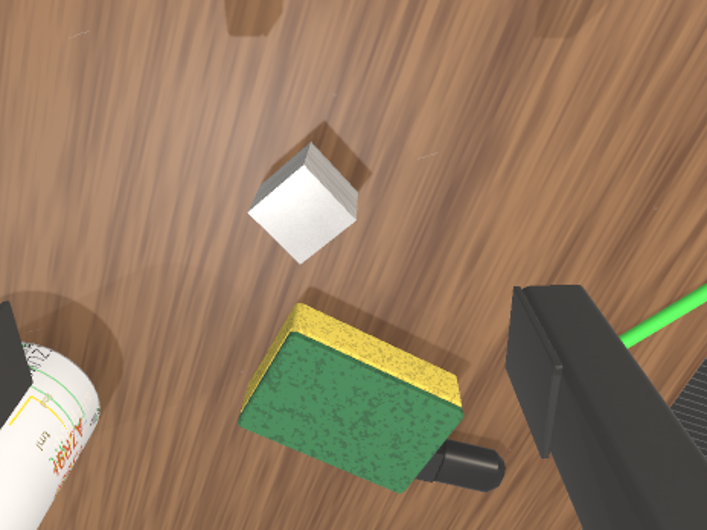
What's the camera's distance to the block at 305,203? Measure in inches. Roughly 10.0 in.
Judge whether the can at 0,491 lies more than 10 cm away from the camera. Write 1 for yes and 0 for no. 1
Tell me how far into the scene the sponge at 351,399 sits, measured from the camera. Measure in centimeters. Depth: 30.1 cm.
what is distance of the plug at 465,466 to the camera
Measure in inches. I'd estimate 13.3 in.
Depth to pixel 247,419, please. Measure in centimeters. I'd say 30.8 cm.
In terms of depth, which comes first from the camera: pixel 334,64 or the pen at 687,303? Pixel 334,64.
